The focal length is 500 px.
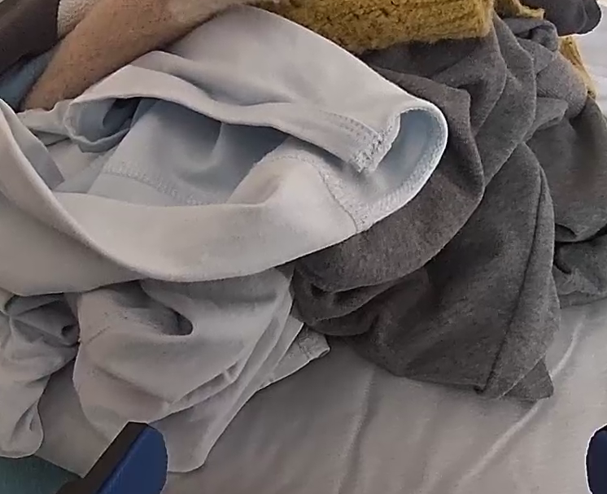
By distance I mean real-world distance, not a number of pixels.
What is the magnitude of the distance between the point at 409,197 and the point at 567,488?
12.8 centimetres

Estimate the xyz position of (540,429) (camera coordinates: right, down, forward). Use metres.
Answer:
(0.094, 0.072, 0.175)

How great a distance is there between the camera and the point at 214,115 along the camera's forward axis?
0.516 feet

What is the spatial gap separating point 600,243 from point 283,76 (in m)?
0.162

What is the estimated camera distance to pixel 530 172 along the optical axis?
0.192 meters

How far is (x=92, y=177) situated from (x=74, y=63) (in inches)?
2.75

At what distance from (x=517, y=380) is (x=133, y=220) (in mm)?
151

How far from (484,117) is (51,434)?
22.3cm

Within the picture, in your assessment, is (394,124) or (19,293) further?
(19,293)

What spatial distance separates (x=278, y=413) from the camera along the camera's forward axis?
7.36 inches

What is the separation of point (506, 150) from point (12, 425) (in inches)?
9.30

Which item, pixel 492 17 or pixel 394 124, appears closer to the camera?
pixel 394 124

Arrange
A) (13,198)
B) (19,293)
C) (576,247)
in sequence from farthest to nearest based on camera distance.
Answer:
(576,247), (19,293), (13,198)

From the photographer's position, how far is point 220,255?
145 mm

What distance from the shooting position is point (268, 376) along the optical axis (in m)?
0.183

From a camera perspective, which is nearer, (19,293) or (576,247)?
(19,293)

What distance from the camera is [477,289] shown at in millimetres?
185

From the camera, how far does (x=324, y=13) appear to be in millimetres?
168

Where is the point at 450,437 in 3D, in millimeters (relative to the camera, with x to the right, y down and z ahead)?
(55, 73, 177)

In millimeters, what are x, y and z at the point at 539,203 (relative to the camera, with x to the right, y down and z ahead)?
(96, -19, 189)

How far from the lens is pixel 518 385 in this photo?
182 mm

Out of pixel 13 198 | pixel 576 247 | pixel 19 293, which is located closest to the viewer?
pixel 13 198

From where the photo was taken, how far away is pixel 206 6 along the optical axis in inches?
6.67
